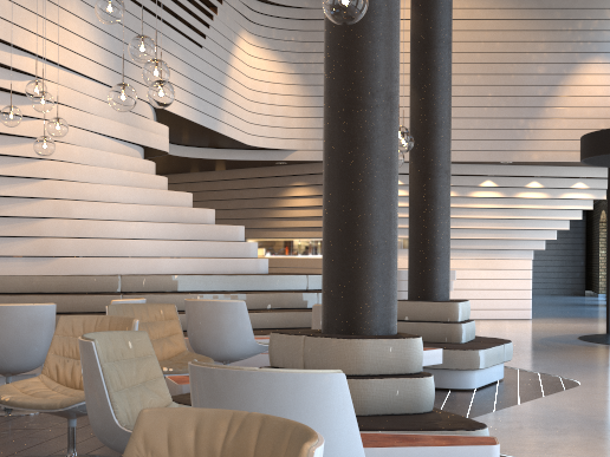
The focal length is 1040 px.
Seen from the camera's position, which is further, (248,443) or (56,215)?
(56,215)

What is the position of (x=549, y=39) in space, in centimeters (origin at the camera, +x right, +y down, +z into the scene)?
(399, -309, 1755)

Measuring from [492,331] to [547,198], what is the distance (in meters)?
4.01

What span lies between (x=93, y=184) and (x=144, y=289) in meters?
1.14

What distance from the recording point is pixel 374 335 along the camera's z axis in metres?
4.99

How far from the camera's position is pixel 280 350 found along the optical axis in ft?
16.8

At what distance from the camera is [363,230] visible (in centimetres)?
507

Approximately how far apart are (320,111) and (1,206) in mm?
8869

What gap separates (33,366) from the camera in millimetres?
7023

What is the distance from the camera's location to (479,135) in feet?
57.4

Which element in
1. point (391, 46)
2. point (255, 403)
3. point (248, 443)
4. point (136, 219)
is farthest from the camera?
point (136, 219)

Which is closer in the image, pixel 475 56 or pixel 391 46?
pixel 391 46

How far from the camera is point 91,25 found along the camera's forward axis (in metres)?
10.4

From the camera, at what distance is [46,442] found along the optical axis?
19.5 ft

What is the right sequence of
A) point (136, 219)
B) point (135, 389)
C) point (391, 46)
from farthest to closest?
point (136, 219), point (391, 46), point (135, 389)

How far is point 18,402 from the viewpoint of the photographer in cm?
503

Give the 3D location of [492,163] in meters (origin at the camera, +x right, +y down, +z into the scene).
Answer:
(3.14, -1.09, 17.90)

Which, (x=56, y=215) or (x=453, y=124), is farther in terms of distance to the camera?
(x=453, y=124)

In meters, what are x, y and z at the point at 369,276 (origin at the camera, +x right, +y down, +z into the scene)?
(0.31, 0.24, 5.06)

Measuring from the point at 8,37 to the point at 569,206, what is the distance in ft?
41.0

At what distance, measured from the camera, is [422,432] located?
4.50 meters

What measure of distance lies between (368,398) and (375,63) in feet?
5.28

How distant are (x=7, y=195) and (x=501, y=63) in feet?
34.4
